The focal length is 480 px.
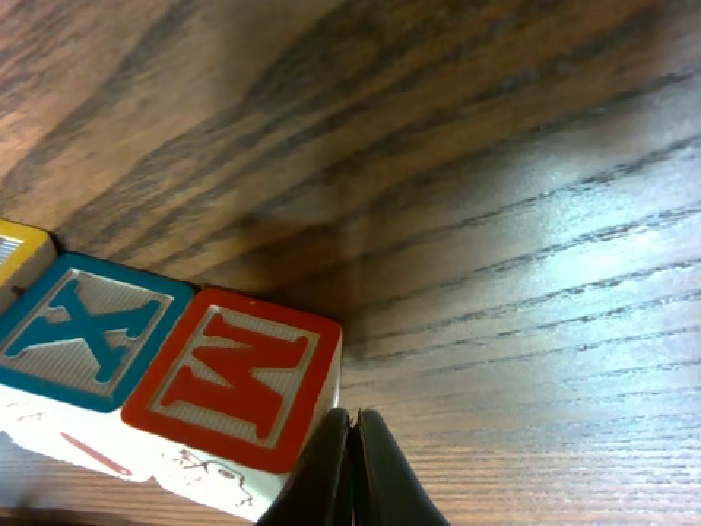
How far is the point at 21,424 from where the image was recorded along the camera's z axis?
8.9 cm

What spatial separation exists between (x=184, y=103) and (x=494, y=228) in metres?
0.048

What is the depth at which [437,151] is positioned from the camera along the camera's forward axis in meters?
0.064

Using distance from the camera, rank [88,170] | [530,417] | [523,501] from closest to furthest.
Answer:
[88,170] → [530,417] → [523,501]

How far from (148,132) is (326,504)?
0.192 ft

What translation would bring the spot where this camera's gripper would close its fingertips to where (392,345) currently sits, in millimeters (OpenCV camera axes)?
(9, -18, 1)

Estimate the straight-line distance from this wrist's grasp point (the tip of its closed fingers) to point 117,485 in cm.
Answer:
17.5

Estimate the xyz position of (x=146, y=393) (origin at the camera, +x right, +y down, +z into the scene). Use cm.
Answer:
(-3.4, 2.2, 7.9)

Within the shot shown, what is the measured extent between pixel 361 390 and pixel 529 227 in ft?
0.194

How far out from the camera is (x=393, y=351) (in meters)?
0.097

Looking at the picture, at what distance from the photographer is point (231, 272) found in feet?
0.297

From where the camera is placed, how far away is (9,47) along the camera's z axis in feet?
0.218

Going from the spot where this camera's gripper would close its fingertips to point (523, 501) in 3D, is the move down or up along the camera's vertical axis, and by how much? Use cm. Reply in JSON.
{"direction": "down", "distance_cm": 3.3}

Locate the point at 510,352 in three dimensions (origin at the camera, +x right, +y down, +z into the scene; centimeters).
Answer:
(3.0, 1.7, 9.0)

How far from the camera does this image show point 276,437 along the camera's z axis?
0.076m

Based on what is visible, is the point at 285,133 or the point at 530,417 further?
the point at 530,417

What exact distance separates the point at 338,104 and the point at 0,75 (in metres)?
0.052

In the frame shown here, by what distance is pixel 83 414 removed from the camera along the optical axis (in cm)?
7.8

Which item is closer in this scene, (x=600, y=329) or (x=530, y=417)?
(x=600, y=329)

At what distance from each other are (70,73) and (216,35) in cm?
2.5

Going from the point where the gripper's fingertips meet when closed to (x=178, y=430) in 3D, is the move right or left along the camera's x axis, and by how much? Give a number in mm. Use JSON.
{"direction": "left", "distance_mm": 27}

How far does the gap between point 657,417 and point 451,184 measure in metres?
0.068

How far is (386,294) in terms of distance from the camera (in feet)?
0.281

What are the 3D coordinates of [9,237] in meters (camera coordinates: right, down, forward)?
(-0.067, -0.005, 0.092)

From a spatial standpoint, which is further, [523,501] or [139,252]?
[523,501]

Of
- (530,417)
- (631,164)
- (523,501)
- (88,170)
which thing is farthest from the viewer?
(523,501)

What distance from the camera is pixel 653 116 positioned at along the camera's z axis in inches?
2.15
